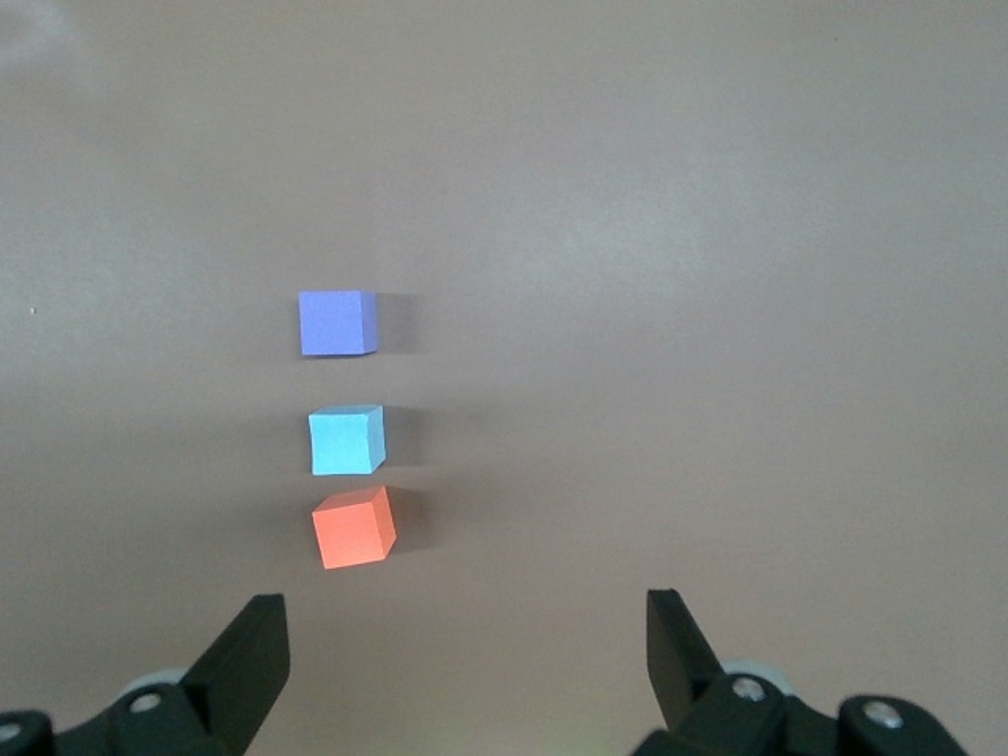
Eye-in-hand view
Question: From the orange block at (355, 528), in which camera directions and by how much does the blue block at (348, 433) lie? Left/right, up/down, forward/back please.
Answer: left by 0.003 m, then up by 0.094 m, then back by 0.013 m

Question: Does the blue block at (348, 433) measure less than 0.03 m in width?
Answer: no

